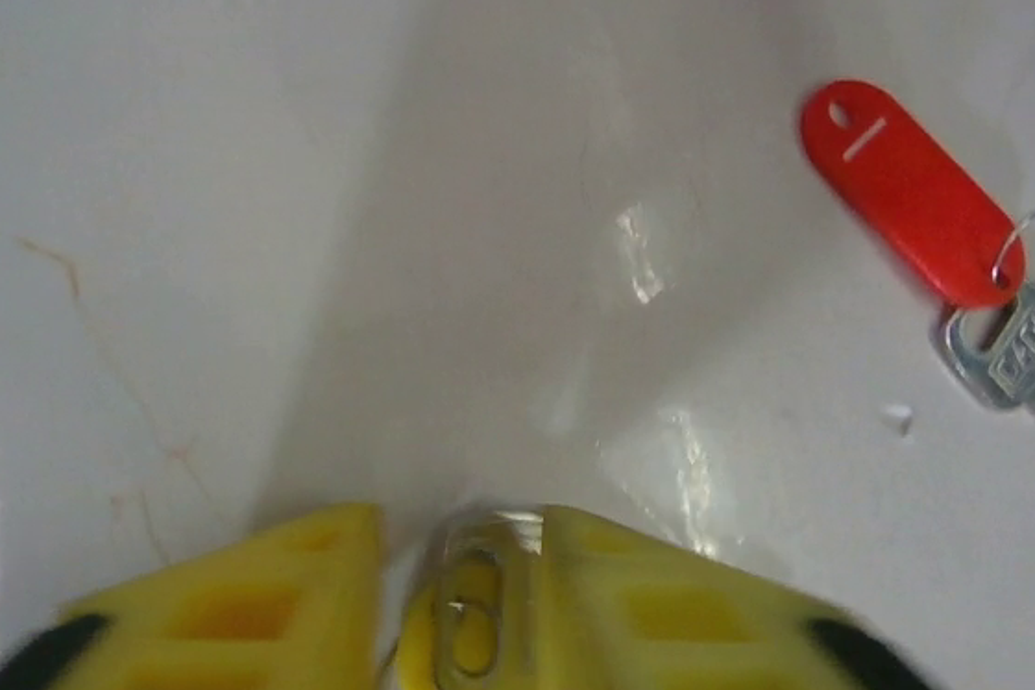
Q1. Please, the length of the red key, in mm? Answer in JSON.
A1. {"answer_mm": 49}

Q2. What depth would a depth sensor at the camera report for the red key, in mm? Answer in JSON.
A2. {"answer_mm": 128}

